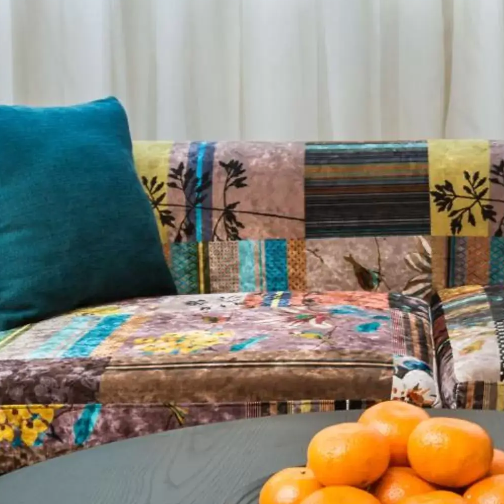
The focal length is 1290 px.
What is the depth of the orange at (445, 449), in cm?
107.3
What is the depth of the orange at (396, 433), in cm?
115.2
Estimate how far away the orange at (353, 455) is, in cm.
106.4
